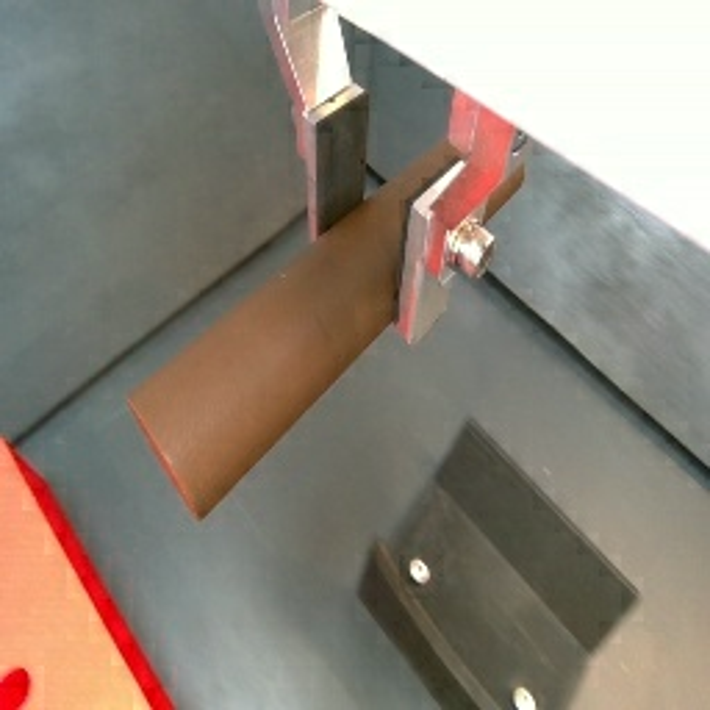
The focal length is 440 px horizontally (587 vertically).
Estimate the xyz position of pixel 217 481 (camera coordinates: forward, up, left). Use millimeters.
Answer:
(108, -23, 32)

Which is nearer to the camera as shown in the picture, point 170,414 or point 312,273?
point 170,414

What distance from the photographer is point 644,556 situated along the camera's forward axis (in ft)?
0.946

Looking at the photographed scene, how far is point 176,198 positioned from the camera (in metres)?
0.331

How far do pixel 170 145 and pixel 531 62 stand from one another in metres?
0.316

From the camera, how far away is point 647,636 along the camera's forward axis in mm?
267

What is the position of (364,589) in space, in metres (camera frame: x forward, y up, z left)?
(0.248, -0.100, -0.010)

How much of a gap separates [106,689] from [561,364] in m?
0.342

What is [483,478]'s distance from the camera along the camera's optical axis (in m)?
0.278

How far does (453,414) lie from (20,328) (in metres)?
0.300

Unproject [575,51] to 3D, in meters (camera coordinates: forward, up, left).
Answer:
(0.062, 0.033, -0.033)

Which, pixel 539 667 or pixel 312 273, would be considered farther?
pixel 539 667

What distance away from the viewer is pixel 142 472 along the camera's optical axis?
11.37 inches

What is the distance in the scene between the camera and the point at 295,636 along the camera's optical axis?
0.833 ft

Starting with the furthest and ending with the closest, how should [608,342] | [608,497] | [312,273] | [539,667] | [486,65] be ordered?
[608,342] > [608,497] > [539,667] > [312,273] > [486,65]

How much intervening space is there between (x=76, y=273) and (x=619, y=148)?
0.326 m

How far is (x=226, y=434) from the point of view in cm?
10.8

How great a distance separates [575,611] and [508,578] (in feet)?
0.128

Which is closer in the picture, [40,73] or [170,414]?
[170,414]

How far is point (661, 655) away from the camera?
26.3cm

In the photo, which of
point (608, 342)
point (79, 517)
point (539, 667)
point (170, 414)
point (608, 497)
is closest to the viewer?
point (170, 414)

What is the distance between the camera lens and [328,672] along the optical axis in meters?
0.247

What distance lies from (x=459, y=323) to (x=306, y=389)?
0.861ft
